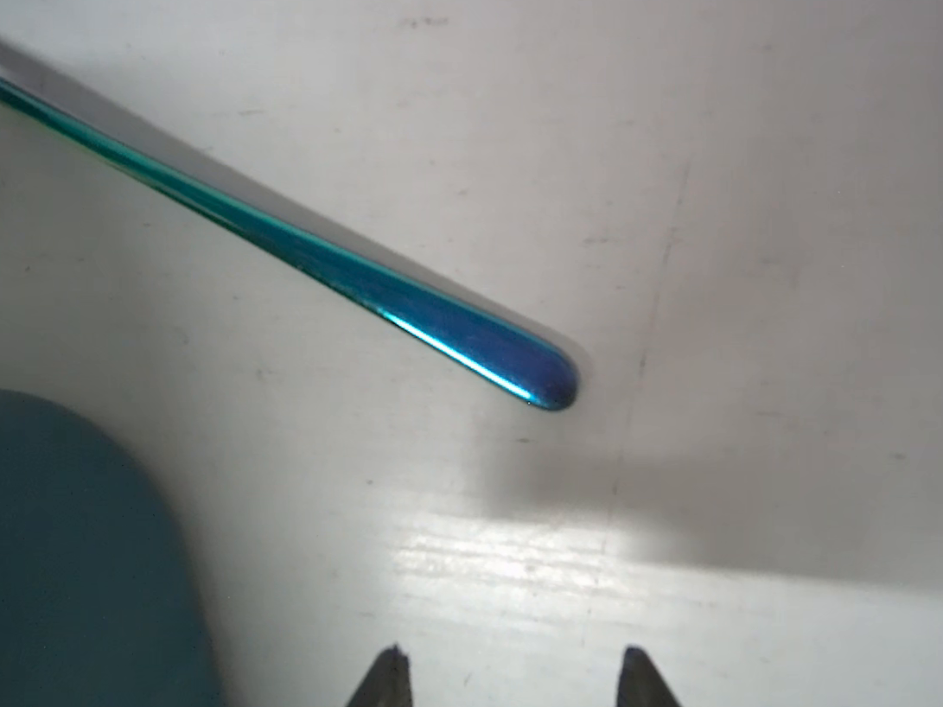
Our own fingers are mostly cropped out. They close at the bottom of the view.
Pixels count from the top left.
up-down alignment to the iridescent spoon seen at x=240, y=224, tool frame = 5.9 cm up
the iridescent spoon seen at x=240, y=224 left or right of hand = Left
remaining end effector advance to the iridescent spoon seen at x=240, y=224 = 4.3 cm
